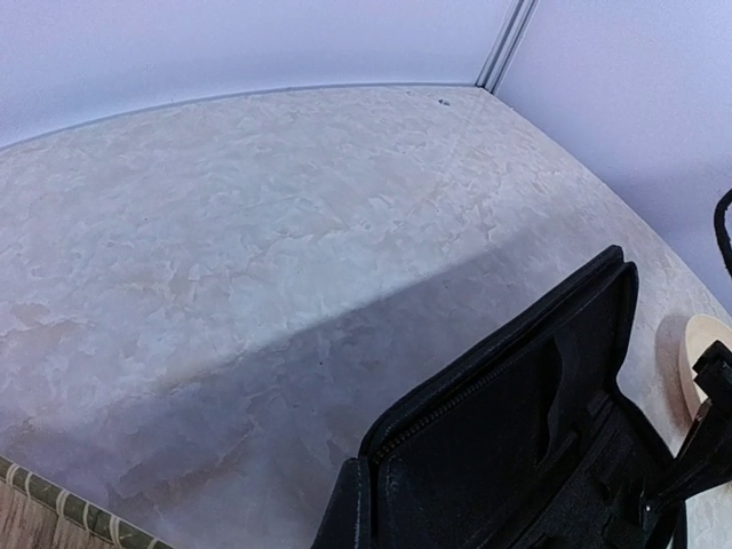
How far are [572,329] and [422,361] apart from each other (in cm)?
9.6

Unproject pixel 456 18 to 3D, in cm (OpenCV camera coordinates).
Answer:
(13.7, -39.2, 52.1)

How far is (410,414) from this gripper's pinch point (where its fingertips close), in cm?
1.9

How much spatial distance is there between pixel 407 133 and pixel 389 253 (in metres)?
0.196

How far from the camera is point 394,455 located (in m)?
0.092

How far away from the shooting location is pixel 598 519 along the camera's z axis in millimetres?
177

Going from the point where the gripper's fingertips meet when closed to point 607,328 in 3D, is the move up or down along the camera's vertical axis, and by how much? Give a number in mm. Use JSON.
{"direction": "up", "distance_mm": 20}

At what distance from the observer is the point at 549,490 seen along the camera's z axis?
0.184 metres

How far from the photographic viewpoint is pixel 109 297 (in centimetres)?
20.1

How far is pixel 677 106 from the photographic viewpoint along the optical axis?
0.438 metres

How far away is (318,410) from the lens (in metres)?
0.198

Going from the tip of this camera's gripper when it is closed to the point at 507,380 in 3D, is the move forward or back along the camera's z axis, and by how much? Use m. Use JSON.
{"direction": "forward", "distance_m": 0.043}

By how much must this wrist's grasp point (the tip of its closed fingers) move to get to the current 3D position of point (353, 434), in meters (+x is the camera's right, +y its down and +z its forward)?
(-0.008, 0.029, 0.099)

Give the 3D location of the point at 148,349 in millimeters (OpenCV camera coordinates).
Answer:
(-116, 39, 190)

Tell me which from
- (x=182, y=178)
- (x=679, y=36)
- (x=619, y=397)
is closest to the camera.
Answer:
(x=619, y=397)

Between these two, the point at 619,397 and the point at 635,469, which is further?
the point at 619,397

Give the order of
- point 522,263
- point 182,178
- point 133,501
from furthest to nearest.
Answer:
point 522,263 > point 182,178 > point 133,501

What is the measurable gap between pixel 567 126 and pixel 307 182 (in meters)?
0.516

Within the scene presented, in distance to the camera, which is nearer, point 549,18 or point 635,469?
point 635,469

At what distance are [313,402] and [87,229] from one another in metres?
0.189

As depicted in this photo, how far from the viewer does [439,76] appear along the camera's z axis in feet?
1.980

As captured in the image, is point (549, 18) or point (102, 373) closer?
point (102, 373)

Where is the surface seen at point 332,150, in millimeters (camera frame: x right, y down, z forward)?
(-32, -115, 358)

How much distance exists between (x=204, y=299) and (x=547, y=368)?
0.603ft

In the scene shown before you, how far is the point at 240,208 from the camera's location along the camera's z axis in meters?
0.277

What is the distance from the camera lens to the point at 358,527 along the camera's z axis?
2.53 inches

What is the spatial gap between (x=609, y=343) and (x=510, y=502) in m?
0.109
